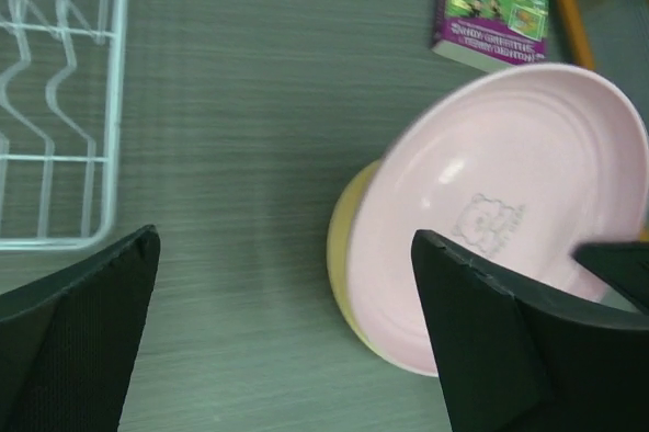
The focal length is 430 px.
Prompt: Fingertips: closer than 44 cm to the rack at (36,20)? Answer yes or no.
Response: yes

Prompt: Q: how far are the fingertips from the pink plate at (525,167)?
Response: roughly 185 mm

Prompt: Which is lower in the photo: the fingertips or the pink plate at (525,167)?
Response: the fingertips

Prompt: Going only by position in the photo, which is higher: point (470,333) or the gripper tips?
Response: the gripper tips

